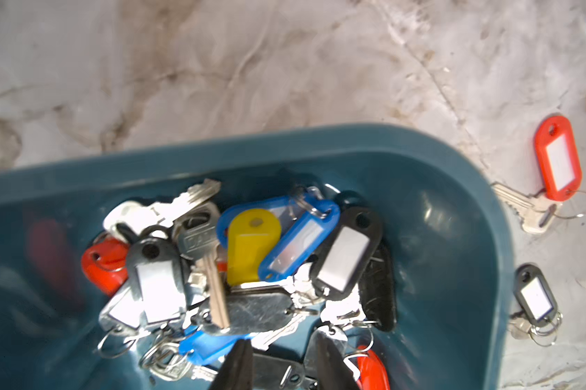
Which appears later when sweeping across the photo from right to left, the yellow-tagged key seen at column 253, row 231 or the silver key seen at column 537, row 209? the yellow-tagged key
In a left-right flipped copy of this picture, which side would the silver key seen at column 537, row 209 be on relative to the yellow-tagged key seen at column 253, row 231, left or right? left
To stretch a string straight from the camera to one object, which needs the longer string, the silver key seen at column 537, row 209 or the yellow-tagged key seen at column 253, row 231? the silver key
